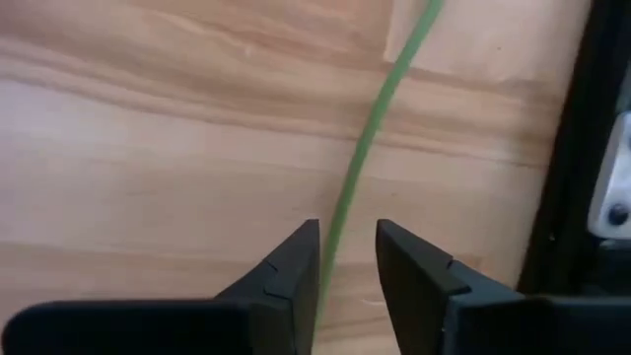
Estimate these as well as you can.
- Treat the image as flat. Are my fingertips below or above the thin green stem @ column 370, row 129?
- below
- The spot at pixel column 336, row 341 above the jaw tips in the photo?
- no
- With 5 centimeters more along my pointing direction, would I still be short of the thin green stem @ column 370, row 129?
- no
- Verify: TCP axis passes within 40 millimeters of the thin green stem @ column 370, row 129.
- yes
